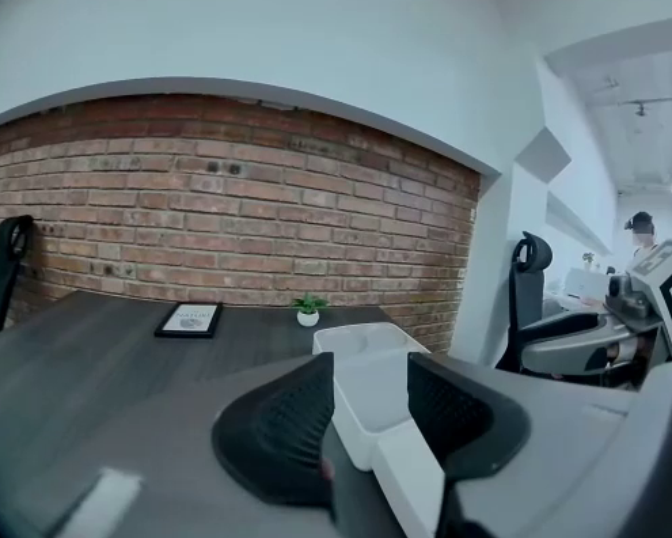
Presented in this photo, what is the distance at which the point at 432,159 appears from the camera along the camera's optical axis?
733mm

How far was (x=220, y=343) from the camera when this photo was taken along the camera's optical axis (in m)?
0.469

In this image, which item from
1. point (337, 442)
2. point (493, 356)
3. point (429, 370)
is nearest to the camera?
point (429, 370)

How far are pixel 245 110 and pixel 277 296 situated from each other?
624mm

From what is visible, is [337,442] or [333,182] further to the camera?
[333,182]

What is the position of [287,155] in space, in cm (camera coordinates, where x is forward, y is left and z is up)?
(61.0, 16.6, 36.2)

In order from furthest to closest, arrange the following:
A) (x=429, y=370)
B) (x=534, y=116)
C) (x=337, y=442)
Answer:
(x=534, y=116) → (x=337, y=442) → (x=429, y=370)

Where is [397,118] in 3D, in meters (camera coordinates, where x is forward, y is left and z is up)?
(0.532, -0.178, 0.474)

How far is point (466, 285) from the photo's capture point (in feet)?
3.013

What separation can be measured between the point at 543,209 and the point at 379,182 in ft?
3.131

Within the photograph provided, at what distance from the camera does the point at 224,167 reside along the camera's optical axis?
573 mm

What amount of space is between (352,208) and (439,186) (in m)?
0.417

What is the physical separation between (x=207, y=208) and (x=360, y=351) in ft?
1.987

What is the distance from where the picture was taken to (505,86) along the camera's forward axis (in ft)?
1.852

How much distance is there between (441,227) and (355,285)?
18.60 inches

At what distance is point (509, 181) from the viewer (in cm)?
66.3

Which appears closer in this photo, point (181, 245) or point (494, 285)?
point (181, 245)

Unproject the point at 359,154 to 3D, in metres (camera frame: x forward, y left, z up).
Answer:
(0.662, -0.073, 0.408)

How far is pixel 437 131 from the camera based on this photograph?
0.571m

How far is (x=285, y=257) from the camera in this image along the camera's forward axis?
2.250 feet

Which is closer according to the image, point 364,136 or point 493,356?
point 364,136

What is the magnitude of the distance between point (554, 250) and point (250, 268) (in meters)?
2.258

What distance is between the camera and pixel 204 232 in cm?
60.4
